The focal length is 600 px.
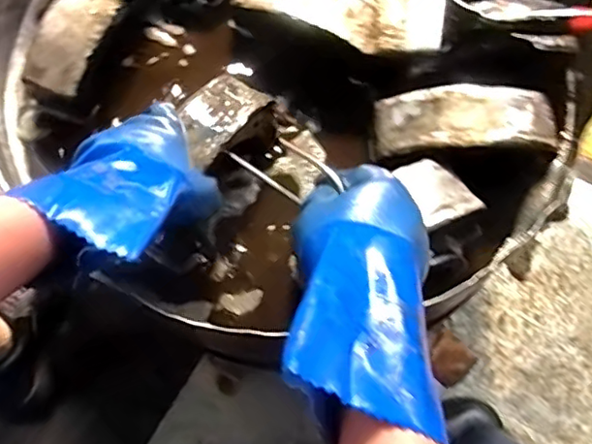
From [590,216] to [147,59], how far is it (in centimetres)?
66.7

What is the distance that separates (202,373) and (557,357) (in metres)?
0.49

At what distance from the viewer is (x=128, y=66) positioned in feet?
2.06

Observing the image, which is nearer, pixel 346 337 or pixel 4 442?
pixel 346 337

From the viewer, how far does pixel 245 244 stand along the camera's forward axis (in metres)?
0.57

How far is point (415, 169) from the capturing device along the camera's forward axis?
1.723 feet

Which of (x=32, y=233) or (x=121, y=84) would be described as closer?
(x=32, y=233)

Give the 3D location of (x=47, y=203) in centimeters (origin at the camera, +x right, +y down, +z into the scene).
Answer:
(-15.5, -1.2, 37.8)

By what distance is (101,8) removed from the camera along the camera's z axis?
1.921 feet

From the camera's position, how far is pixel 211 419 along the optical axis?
815 mm

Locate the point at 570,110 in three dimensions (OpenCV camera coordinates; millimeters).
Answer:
(277, -113, 605)

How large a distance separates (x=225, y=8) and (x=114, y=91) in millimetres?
144

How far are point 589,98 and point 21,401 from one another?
752 mm

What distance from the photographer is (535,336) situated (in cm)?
83.7

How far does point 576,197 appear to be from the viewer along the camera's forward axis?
2.946 feet

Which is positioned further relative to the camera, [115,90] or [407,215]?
[115,90]

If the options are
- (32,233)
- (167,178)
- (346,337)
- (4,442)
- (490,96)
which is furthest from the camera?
(4,442)

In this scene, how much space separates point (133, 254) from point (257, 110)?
231 millimetres

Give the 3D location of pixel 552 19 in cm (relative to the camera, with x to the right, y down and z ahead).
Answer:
(22.7, -17.9, 53.1)

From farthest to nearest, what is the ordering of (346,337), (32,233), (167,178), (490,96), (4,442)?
(4,442) > (490,96) > (167,178) > (32,233) > (346,337)

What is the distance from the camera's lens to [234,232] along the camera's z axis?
1.895ft

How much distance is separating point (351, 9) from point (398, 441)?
0.43 m

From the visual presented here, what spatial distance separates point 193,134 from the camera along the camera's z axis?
52.9 centimetres
